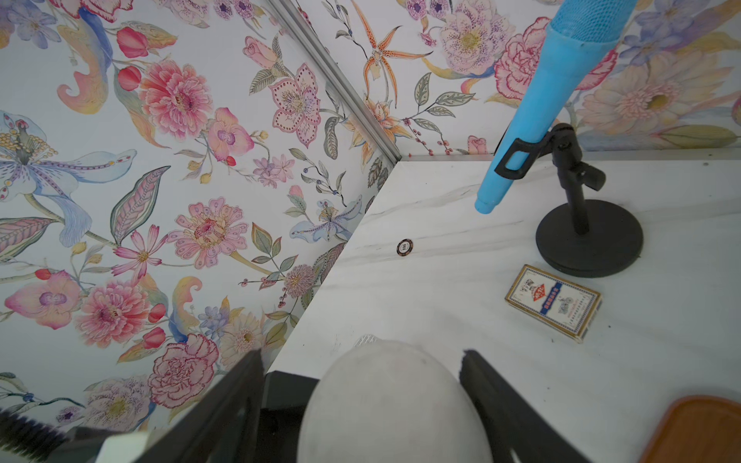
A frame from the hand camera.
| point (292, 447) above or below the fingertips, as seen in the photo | below |
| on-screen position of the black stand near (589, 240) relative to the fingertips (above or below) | above |
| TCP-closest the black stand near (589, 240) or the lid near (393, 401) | the lid |
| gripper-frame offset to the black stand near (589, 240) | 0.303 m to the right, 0.088 m down and 0.239 m forward |
